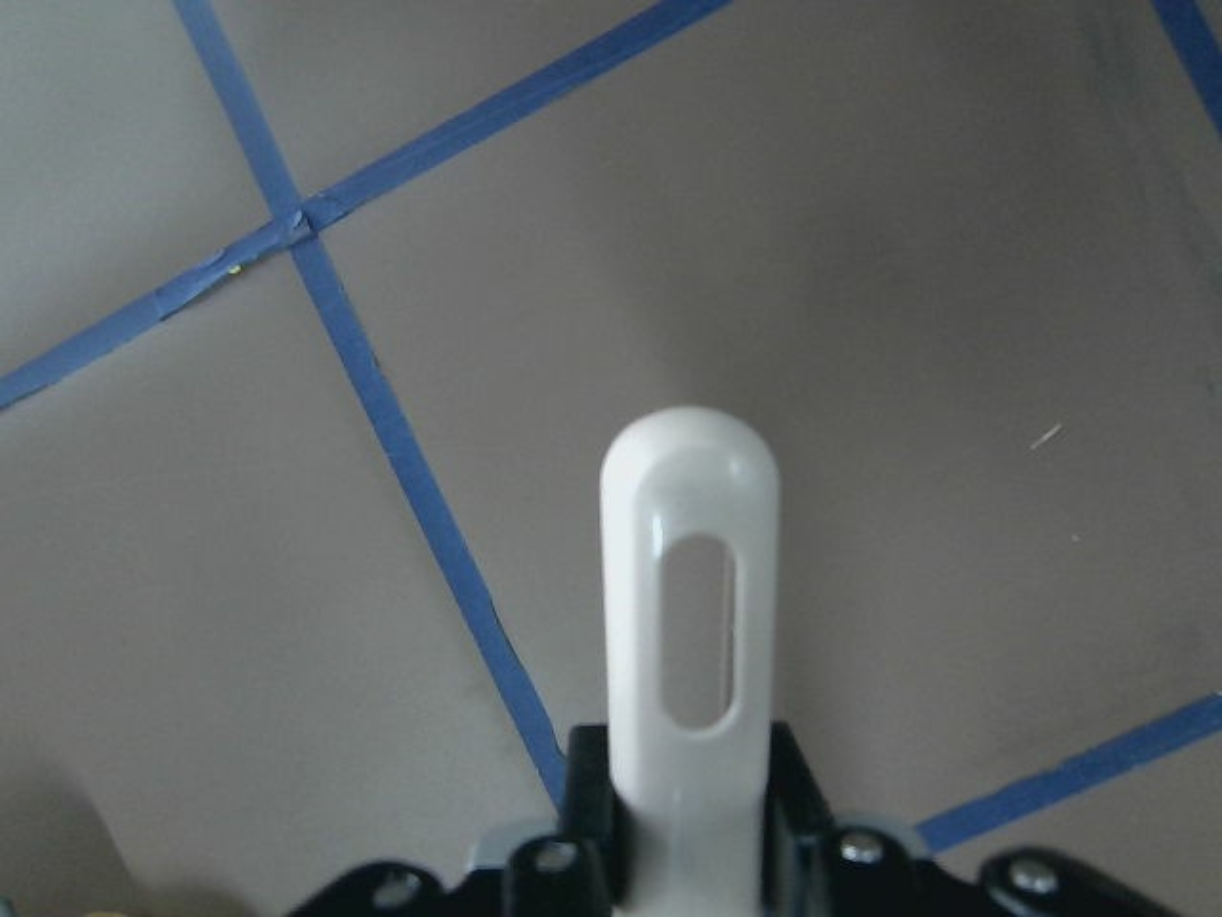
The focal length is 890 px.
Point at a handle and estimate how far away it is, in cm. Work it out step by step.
Pixel: (690, 472)
Opposite edges: (608, 661), (770, 661)
Apparent size = 770 - 608 = 162 px
Real size: about 2.5 cm
Distance from the camera = focal length * real size / apparent size = 890 * 2.5 / 162 = 13.7 cm
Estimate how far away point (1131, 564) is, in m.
0.24
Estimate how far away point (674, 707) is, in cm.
25.4
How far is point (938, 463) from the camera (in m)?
0.24
